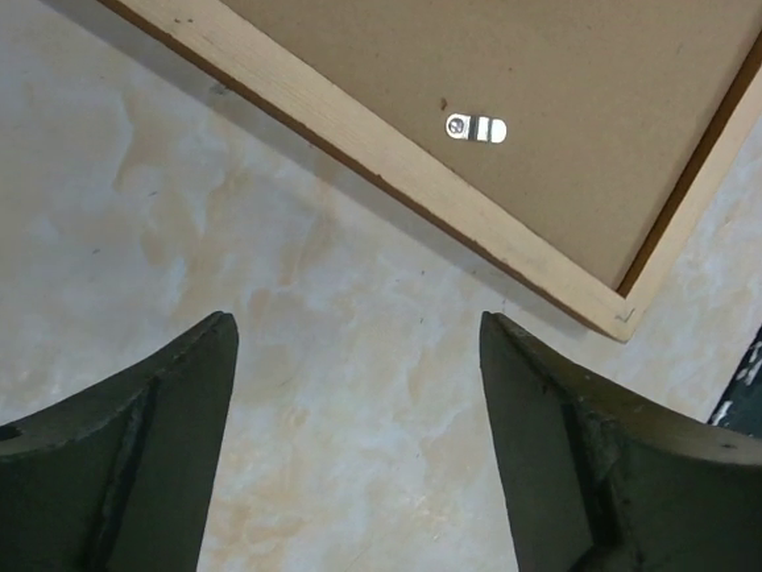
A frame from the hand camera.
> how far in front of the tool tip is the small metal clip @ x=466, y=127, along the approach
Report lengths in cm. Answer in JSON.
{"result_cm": 7.1}
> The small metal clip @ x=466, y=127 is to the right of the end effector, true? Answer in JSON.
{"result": true}
